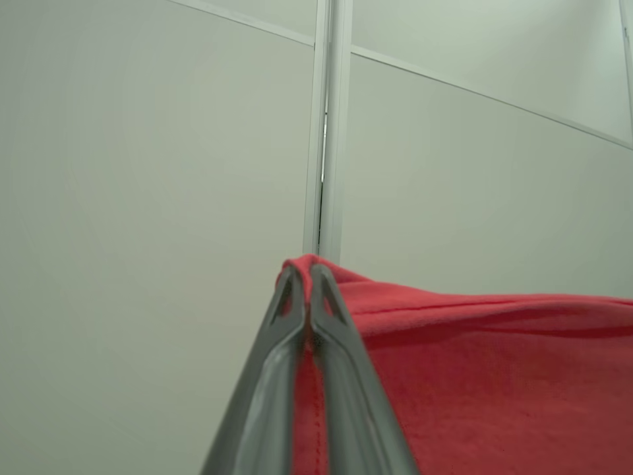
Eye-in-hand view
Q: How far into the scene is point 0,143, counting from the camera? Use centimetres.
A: Roughly 43.6 centimetres.
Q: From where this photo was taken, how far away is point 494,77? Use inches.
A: Somewhere near 31.5 inches.
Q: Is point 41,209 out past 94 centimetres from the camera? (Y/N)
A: N.
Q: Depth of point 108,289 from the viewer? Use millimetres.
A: Somewhere near 479 millimetres.
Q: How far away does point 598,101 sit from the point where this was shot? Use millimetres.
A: About 963 millimetres.
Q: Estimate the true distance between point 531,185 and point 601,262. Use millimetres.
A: The distance is about 346 millimetres.
